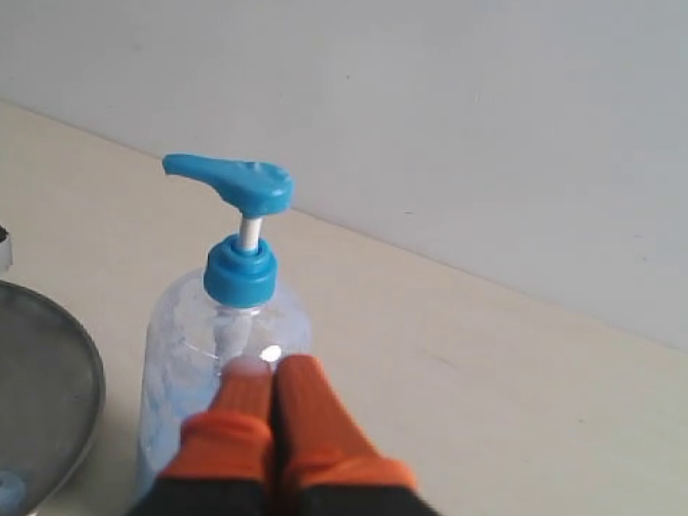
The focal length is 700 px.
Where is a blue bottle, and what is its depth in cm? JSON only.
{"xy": [230, 310], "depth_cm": 34.5}
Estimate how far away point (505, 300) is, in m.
0.701
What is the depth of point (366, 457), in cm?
8.5
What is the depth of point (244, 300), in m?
0.339
